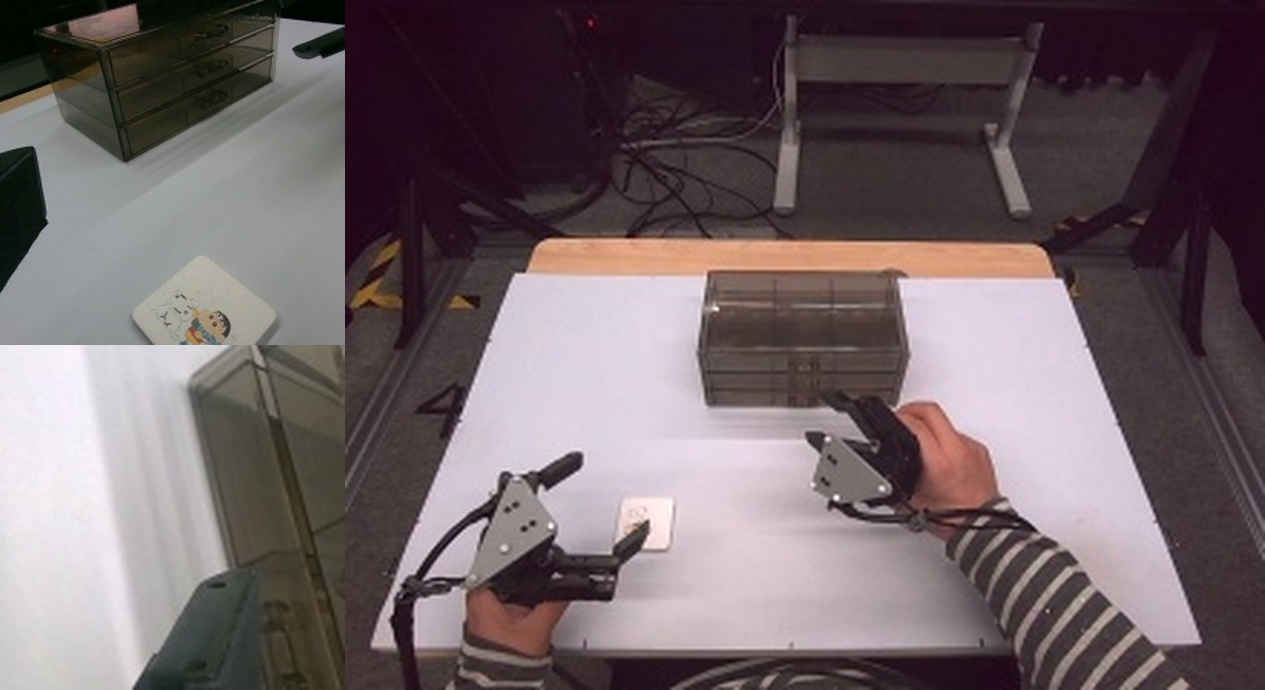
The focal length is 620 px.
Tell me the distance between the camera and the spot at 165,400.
Roughly 248 millimetres
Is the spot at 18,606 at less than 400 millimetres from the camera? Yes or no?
Yes
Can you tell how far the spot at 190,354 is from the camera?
Roughly 273 millimetres
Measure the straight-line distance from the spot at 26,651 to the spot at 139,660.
Roughly 35 millimetres
